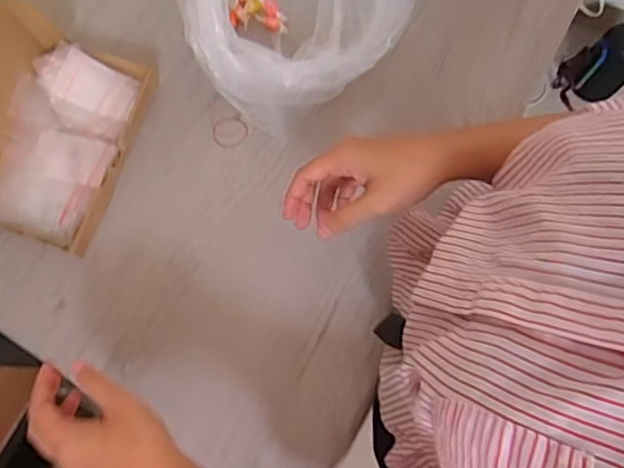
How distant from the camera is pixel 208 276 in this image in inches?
22.26

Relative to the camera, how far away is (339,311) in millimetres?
550

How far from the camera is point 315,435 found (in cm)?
52.5

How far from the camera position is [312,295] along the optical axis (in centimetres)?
56.0

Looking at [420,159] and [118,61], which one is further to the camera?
[118,61]

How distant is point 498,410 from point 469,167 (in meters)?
0.19

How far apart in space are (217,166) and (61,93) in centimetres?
18.1

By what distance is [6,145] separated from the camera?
57.6 centimetres

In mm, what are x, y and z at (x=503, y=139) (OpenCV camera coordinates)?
(128, -65, 410)

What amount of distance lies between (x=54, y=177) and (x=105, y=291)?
0.403 feet

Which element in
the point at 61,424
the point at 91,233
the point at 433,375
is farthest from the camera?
the point at 91,233

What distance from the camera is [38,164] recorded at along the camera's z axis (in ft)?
1.85

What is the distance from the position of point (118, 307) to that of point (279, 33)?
0.32 metres

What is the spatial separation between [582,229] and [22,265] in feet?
1.59

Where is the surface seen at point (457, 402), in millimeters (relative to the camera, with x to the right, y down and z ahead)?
(66, 77, 289)

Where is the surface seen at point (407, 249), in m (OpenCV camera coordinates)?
(0.075, 0.011, 0.488)

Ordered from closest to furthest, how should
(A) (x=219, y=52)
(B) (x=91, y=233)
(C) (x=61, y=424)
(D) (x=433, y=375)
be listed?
(D) (x=433, y=375) → (C) (x=61, y=424) → (A) (x=219, y=52) → (B) (x=91, y=233)

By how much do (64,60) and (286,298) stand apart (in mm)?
335

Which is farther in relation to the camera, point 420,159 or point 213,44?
point 213,44

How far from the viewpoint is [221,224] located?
0.57m

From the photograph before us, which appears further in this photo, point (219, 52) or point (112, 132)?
point (112, 132)

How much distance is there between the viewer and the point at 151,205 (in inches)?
22.29

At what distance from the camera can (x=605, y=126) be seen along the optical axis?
13.14 inches
